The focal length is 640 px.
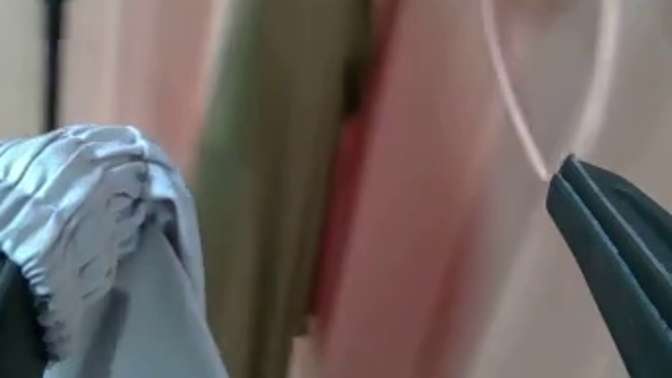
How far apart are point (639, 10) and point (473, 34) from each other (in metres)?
0.116

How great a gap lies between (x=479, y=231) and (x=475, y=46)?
6.41 inches

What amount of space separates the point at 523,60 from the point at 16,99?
74.0 centimetres

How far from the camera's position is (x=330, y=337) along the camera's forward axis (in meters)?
0.714

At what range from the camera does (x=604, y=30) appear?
48.1cm

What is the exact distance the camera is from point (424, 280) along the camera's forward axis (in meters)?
0.625

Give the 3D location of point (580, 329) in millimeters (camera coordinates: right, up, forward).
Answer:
(211, -123, 571)

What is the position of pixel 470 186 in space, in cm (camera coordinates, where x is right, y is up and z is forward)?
(11.6, 0.2, 57.1)

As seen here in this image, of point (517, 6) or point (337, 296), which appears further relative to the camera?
point (337, 296)

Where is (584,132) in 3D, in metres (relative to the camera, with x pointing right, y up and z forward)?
(0.190, 0.043, 0.513)

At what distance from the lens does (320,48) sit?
0.538 meters

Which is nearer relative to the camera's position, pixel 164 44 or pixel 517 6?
pixel 517 6

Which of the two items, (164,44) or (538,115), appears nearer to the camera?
(538,115)

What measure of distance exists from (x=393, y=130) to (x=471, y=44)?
0.105m

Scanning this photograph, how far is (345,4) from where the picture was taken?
0.539m

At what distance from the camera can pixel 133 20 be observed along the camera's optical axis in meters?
0.736

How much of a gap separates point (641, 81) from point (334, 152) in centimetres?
25.8

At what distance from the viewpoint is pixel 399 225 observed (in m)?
0.618

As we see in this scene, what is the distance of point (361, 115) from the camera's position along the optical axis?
0.598 meters

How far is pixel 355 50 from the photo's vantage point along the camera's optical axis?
0.565m

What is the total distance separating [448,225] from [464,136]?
0.281ft
